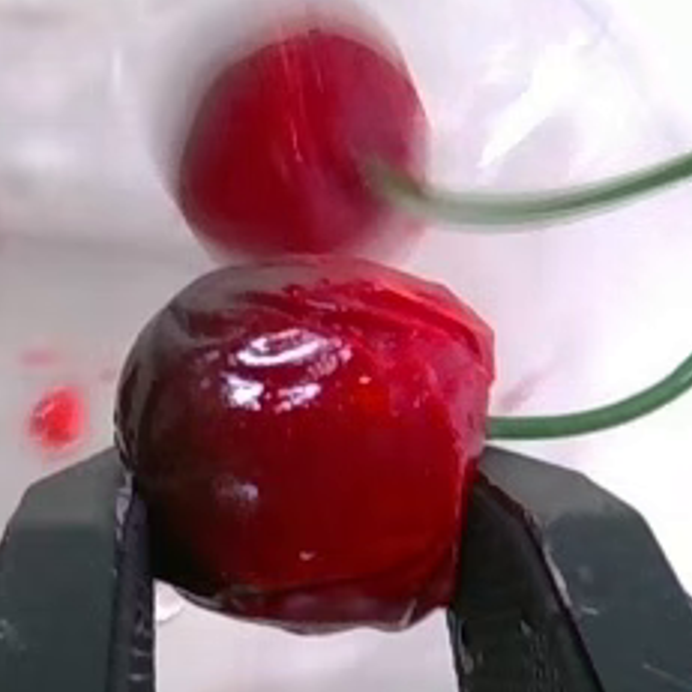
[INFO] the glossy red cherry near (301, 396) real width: 1 in
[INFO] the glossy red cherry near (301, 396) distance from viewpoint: 3 in
